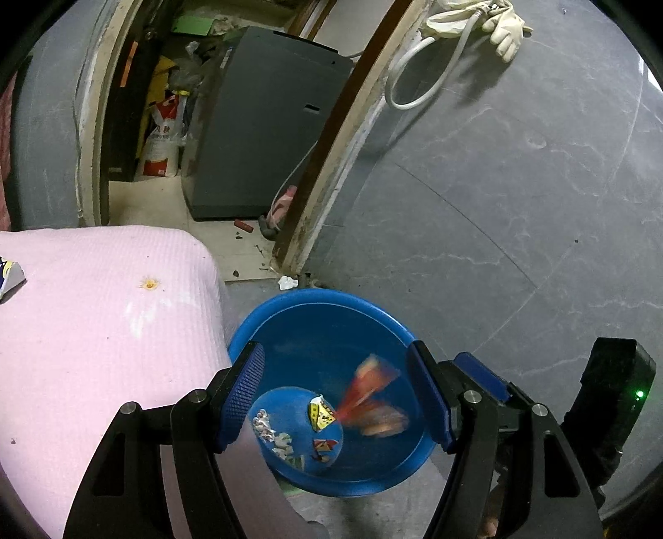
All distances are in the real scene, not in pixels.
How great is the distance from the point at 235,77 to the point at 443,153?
0.733 meters

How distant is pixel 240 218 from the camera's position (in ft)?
3.749

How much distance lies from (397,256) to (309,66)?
0.804m

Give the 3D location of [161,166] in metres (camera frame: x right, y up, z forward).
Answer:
(-0.971, 0.641, 1.095)

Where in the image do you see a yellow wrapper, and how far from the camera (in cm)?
[321,416], 45.8 cm

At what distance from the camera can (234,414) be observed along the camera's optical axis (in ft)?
0.249

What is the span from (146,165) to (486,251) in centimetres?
160.5

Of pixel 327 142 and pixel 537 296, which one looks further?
pixel 327 142

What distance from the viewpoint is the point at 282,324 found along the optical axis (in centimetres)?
34.3

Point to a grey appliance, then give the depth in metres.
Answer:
(264, 125), 0.834 metres

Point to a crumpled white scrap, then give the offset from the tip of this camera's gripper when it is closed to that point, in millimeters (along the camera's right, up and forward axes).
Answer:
(287,283), offset (-171, 21, 822)

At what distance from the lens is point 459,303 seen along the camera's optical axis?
585mm

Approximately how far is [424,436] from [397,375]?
121 millimetres

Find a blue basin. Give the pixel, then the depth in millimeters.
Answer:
[290, 315], 341 millimeters

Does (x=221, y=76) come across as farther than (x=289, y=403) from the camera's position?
Yes

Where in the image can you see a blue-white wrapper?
(8, 278)

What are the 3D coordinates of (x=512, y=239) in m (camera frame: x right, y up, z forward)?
(0.404, 0.091, 0.464)

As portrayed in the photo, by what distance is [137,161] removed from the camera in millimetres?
993

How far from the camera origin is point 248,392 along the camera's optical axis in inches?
3.65

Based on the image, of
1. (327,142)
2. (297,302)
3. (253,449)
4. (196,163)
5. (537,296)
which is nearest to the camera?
(253,449)

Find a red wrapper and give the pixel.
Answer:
(369, 398)

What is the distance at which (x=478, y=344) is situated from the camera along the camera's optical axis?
541 millimetres

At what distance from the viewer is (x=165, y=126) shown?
955mm
